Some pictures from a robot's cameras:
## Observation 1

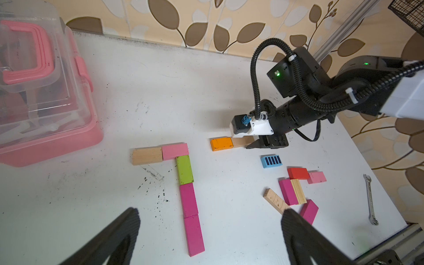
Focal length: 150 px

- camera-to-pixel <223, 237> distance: 306 mm
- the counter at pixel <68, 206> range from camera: 256 mm
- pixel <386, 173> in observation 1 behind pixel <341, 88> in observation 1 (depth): 344 mm
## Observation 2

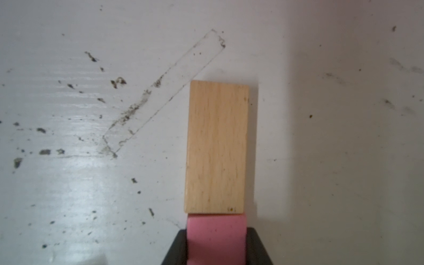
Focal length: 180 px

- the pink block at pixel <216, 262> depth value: 80 mm
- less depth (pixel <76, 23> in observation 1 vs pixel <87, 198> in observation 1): pixel <87, 198> in observation 1
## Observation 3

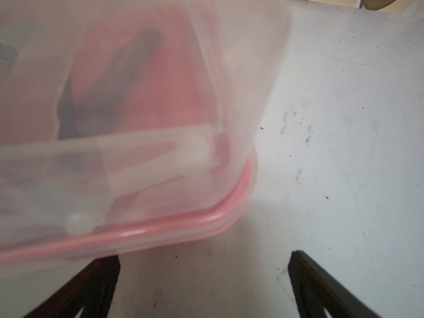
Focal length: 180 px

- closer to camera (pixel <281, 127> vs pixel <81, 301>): pixel <81, 301>
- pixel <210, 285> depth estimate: 114 mm
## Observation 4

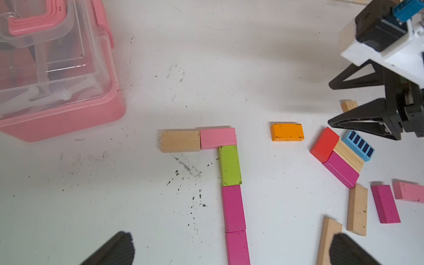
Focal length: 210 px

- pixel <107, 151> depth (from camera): 327 mm
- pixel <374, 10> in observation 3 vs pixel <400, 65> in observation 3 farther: pixel <374, 10> in observation 3
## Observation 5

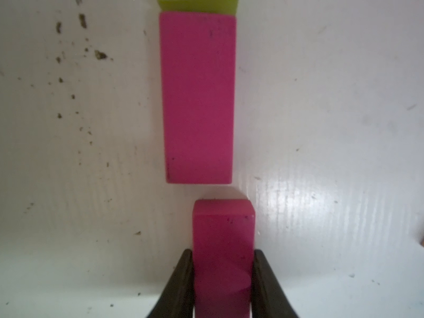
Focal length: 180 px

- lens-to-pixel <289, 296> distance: 102 mm
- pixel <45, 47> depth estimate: 80 mm
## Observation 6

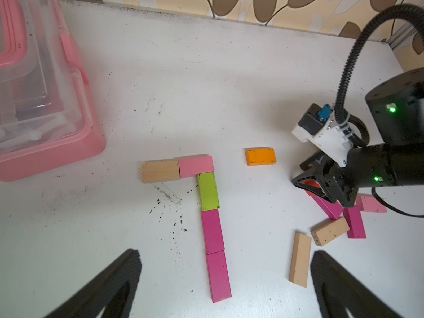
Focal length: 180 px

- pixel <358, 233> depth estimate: 315 mm
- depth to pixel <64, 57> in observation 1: 249 mm
